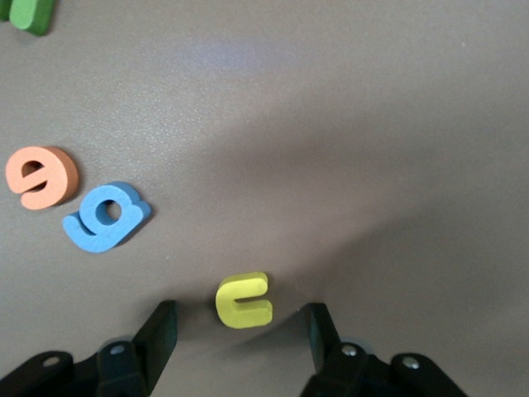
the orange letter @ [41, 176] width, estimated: 2.8 cm
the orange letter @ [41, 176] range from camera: 13.3 cm
